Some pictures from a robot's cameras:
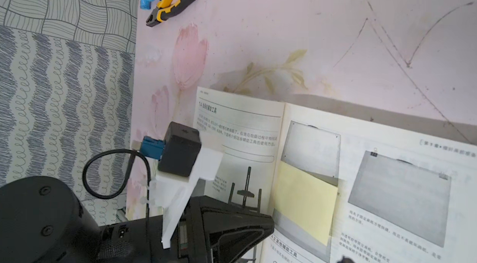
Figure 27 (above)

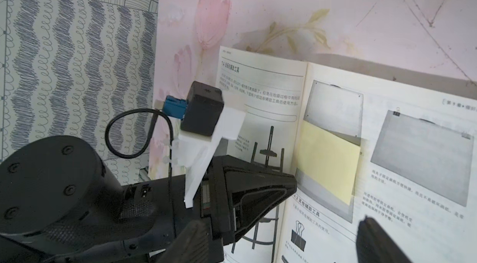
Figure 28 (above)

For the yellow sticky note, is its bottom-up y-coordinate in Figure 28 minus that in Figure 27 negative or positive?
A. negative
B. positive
B
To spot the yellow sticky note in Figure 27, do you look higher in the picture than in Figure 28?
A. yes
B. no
B
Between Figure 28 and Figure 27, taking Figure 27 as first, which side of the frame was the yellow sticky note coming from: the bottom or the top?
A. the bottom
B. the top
A
